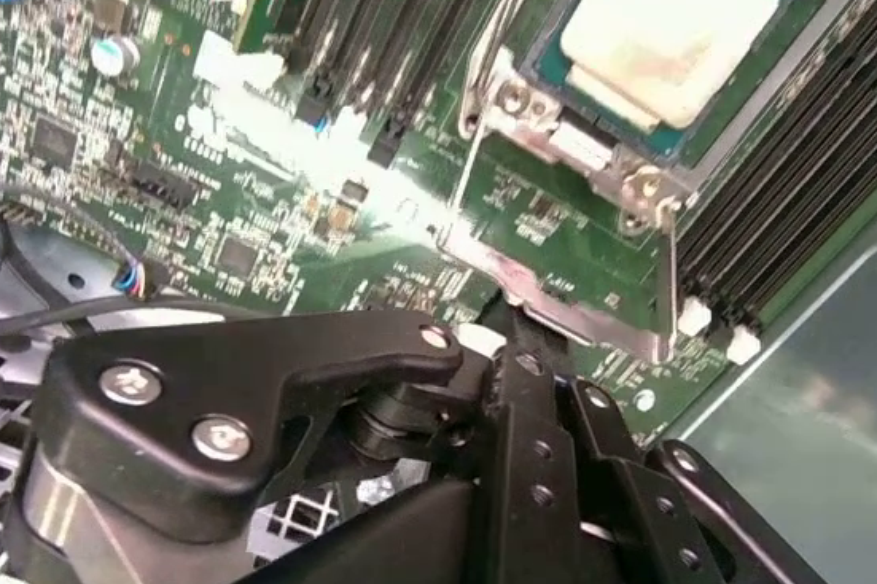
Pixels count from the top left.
The width of the chip at pixel (56, 142) is 0.5 inches.
The distance from the camera to the chip at pixel (56, 142) comes out to 7.1 inches.
